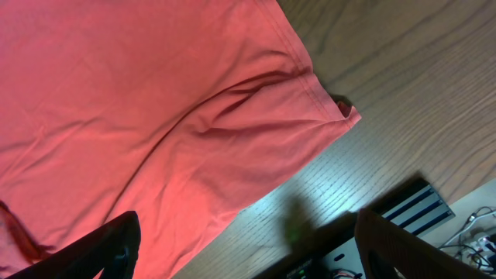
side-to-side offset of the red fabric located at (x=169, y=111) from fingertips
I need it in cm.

Left by 10 cm.

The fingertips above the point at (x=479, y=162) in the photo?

No.

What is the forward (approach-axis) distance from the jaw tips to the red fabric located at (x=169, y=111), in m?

0.24 m.

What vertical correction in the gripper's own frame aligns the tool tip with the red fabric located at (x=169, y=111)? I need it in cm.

Down by 3 cm.

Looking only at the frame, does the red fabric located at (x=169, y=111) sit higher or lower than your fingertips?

Higher.

